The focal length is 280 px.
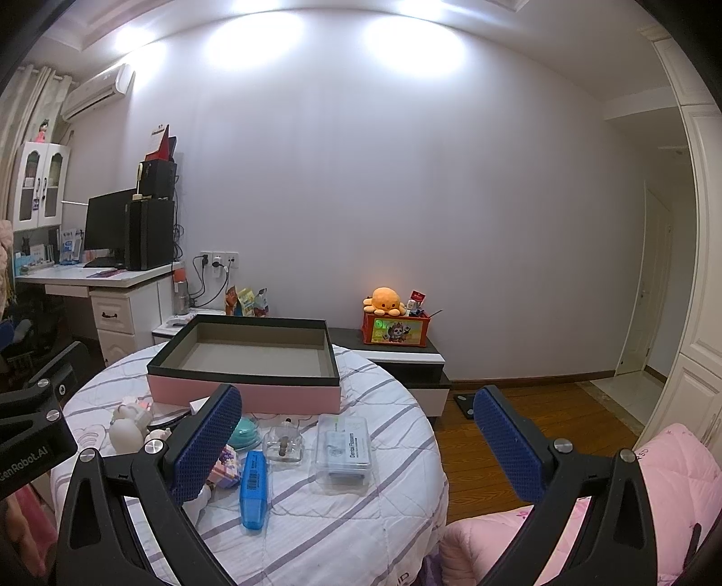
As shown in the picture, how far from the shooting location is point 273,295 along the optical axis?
1496mm

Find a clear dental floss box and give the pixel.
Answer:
(345, 451)

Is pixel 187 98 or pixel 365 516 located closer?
pixel 365 516

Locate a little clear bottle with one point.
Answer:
(283, 445)

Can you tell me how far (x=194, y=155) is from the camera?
1234 mm

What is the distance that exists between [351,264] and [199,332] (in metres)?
1.06

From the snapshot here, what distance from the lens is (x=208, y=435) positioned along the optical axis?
3.02 inches

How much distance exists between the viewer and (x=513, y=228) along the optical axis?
147.5 centimetres

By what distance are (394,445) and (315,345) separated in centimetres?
30.1

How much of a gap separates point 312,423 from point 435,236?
1353mm

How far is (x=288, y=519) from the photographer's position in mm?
191

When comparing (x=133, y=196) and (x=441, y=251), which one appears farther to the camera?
(x=441, y=251)

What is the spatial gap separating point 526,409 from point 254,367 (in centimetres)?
176.3

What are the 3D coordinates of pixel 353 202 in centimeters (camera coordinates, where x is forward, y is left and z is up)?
(139.2, 1.3, 56.1)

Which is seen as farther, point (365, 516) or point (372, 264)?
point (372, 264)

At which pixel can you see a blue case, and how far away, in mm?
[254,489], 208 mm

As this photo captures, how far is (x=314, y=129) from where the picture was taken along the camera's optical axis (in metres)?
1.26

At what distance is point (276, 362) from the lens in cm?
47.9

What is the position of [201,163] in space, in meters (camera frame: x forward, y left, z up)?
(1.255, 0.878, 0.832)

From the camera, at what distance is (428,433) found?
0.34 metres
